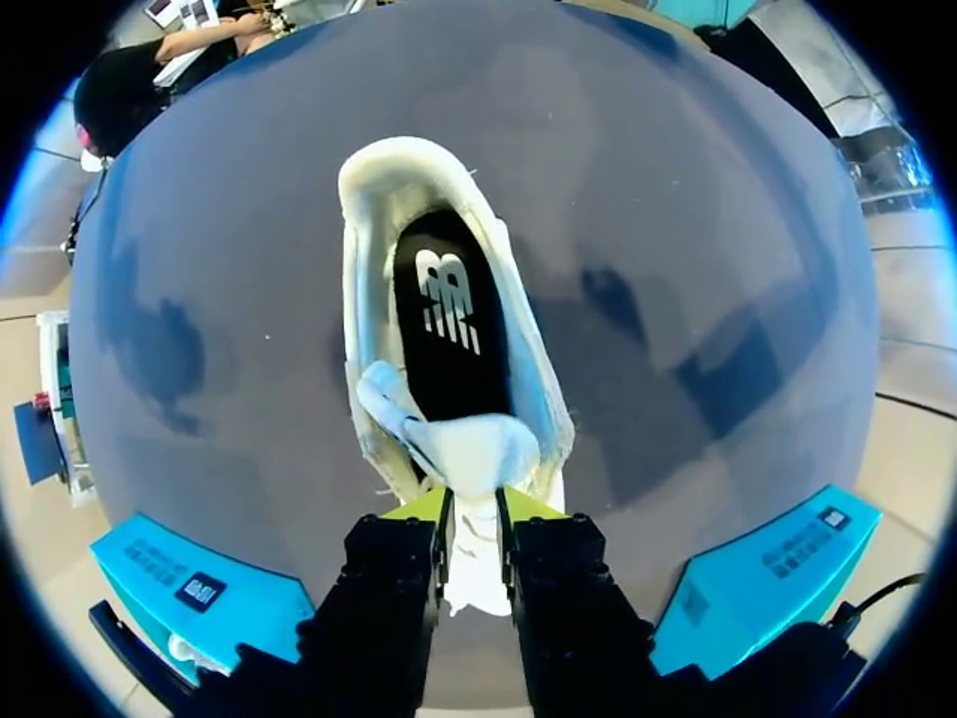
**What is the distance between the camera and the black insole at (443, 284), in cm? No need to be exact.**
16 cm

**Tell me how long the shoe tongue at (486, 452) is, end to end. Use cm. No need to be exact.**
4 cm

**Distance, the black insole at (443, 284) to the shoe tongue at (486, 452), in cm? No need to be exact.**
9 cm

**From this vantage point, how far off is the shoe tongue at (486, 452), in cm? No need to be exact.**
11 cm

